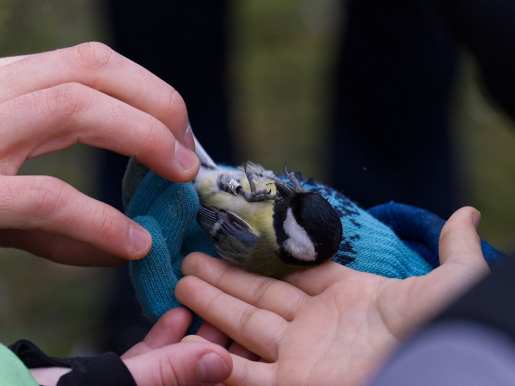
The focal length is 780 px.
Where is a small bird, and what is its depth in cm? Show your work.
Location: (264, 218)
Endpoints: (192, 182), (335, 254)
Apparent size = √((335 − 192)² + (254 − 182)²) = 160 px
Real size ≈ 7.5 cm
Depth = focal length × real size ÷ apparent size = 780 × 7.5 ÷ 160 = 36.6 cm
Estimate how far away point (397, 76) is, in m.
0.445
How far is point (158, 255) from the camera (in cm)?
33.4
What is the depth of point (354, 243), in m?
0.350
